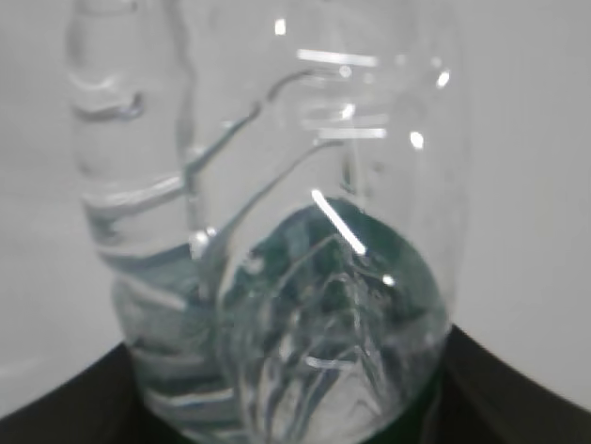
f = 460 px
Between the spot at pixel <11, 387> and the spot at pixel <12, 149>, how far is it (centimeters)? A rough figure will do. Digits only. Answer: 10
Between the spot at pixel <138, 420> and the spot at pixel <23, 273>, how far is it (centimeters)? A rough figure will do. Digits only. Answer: 16
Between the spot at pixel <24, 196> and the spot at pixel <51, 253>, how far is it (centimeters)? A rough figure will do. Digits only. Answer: 3
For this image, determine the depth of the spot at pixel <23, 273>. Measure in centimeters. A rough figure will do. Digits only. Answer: 20
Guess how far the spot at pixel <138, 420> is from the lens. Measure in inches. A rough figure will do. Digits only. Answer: 3
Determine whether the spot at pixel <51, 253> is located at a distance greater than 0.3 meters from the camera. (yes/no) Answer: no
